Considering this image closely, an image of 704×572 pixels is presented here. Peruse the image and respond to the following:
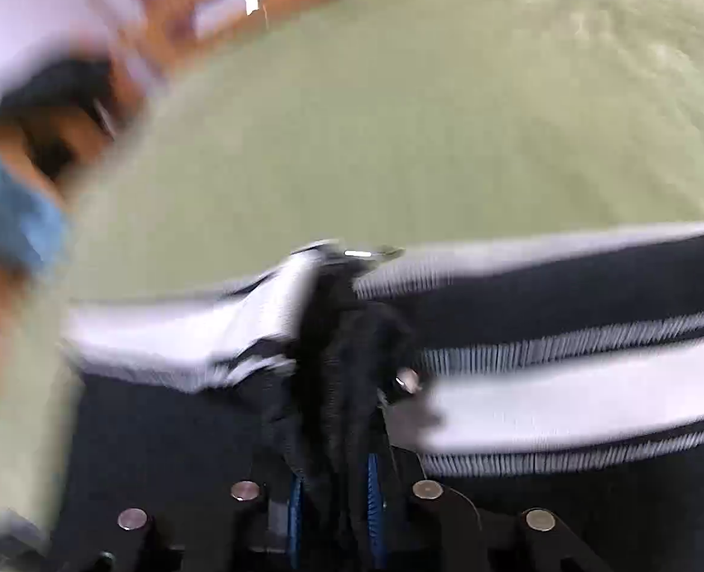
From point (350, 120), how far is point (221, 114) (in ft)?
0.870

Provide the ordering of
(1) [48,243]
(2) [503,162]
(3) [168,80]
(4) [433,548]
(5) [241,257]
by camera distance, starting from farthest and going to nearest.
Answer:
(3) [168,80], (1) [48,243], (5) [241,257], (2) [503,162], (4) [433,548]

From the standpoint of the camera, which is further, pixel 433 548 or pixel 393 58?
pixel 393 58

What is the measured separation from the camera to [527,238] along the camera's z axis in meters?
0.167

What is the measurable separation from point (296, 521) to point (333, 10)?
0.772 m

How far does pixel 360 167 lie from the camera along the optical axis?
0.825 feet

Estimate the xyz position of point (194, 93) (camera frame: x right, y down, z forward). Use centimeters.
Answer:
(-31.5, -40.6, 64.2)

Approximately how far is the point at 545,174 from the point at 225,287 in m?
0.207

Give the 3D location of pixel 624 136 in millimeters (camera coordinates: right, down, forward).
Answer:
(174, -101, 177)

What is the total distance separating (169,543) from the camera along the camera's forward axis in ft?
0.183

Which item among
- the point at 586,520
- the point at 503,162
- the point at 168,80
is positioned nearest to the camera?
the point at 586,520

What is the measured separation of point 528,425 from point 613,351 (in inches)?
1.67

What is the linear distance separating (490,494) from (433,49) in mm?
390

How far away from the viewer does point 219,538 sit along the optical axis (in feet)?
0.189

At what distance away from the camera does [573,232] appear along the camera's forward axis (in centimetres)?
15.8

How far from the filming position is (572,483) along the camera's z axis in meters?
0.100

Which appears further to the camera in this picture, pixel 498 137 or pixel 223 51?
pixel 223 51

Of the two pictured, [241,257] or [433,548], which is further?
[241,257]

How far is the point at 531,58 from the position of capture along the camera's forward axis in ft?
0.850

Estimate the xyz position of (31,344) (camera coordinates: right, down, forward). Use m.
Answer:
(-0.470, 0.071, 0.391)

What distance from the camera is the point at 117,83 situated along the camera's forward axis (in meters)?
0.874

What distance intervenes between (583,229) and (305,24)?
65.9 cm

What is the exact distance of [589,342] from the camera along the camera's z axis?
0.114 meters
